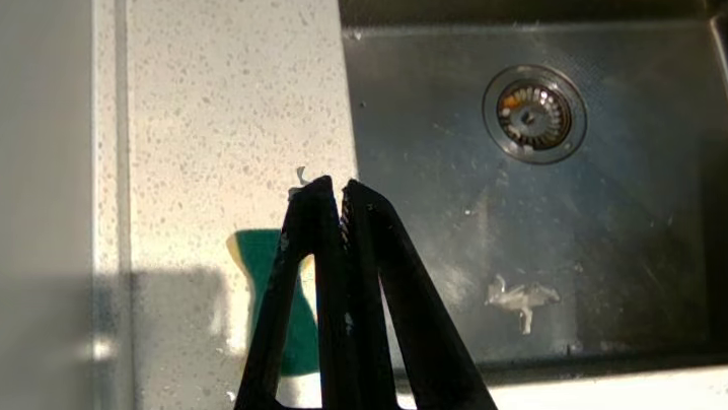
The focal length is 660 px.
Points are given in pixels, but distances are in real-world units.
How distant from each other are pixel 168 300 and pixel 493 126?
18.14 inches

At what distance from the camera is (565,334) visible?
0.69m

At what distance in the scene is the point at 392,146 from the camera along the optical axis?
0.72 metres

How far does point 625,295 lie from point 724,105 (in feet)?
0.85

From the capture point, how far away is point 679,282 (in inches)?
28.72

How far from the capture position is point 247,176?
41.0 centimetres

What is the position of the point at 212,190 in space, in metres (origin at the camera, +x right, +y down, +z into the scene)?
(-0.096, -0.009, 0.403)

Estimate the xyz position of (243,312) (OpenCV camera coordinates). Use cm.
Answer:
(-7.8, 6.8, 41.0)

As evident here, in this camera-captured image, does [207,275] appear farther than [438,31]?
No

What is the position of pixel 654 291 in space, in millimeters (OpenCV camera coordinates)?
(297, 91, 721)

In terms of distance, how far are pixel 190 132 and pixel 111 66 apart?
0.218 ft

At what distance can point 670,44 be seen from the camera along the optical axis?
0.82 meters

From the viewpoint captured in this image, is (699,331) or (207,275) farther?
(699,331)

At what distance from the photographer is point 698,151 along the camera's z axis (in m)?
0.78

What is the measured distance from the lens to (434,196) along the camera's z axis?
712mm

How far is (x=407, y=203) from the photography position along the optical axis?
702mm

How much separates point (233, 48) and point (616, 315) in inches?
19.15

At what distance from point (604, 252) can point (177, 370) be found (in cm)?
49.8

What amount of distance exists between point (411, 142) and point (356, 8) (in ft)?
0.50

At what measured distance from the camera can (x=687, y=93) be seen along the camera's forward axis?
2.627ft
